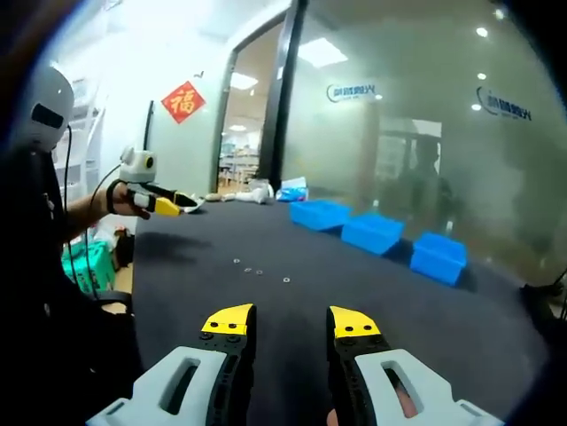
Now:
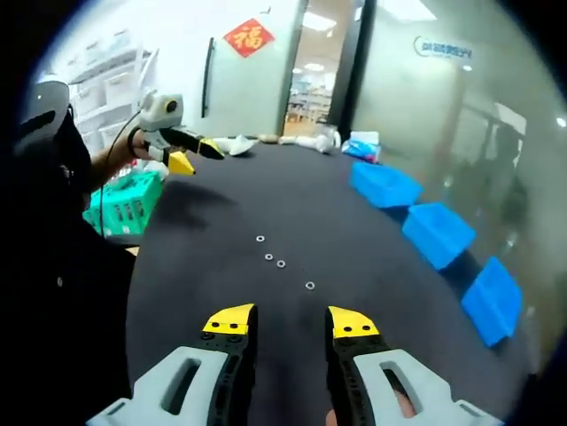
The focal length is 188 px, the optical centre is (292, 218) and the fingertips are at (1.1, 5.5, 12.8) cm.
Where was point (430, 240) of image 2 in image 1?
[366, 236]
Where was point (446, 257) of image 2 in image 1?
[384, 242]
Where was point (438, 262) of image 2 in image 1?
[378, 249]
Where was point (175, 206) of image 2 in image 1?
[155, 249]
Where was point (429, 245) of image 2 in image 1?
[367, 240]
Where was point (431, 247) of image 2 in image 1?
[369, 241]
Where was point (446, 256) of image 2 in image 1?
[384, 242]
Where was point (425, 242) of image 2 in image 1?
[363, 239]
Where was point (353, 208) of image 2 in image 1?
[298, 234]
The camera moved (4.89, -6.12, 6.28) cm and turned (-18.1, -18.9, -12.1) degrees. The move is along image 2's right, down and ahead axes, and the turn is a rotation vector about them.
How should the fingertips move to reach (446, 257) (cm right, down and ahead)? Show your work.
Match in image 1: (384, 242)
Lens distortion: too large to triangulate
Depth by eye ≈ 21.8 cm
Right of the camera ≈ 24.4 cm
Down from the camera ≈ 6.2 cm
Offset = (right, down, depth) - fingertips = (24.4, 6.2, 21.8) - (1.1, 5.5, 12.8) = (23.3, 0.7, 9.0) cm
Would the fingertips close on that exact spot? no
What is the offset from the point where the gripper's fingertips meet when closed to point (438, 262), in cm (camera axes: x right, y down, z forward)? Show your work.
Match in image 1: (378, 249)
Lens distortion: too large to triangulate
Depth by eye ≈ 23.4 cm
Right of the camera ≈ 23.8 cm
Down from the camera ≈ 7.1 cm
Offset = (right, down, depth) - fingertips = (23.8, 7.1, 23.4) - (1.1, 5.5, 12.8) = (22.7, 1.6, 10.6) cm
Would the fingertips close on that exact spot? no
